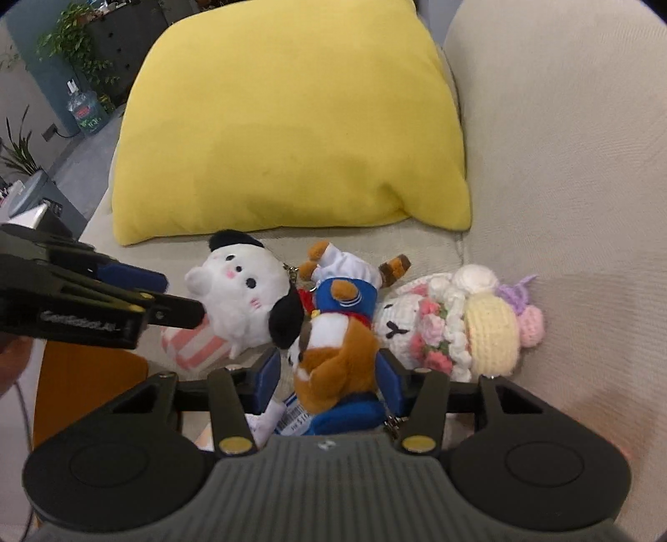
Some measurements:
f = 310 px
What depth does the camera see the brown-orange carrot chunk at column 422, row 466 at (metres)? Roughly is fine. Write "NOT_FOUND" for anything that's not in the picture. NOT_FOUND
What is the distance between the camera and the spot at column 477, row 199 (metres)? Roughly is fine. 0.22 m
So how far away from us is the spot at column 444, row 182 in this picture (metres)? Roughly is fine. 0.21 m
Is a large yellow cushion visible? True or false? True
